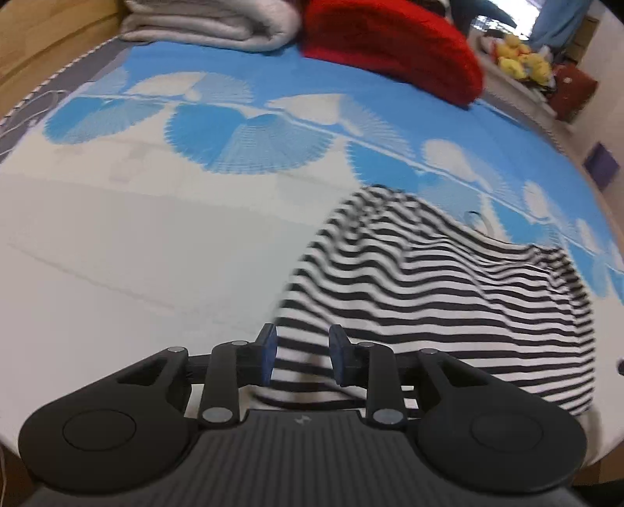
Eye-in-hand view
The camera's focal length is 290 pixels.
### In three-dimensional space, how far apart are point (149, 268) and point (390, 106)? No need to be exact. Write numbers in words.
sixty-one centimetres

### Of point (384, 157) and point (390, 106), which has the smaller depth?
point (384, 157)

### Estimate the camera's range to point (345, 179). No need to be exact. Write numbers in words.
forty-one centimetres

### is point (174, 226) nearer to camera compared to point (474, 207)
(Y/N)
Y

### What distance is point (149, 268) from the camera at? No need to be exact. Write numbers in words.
twenty-eight centimetres

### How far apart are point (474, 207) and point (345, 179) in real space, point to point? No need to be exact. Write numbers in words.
twenty-six centimetres

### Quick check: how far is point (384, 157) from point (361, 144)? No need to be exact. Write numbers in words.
five centimetres

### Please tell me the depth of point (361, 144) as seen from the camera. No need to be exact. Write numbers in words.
forty-seven centimetres

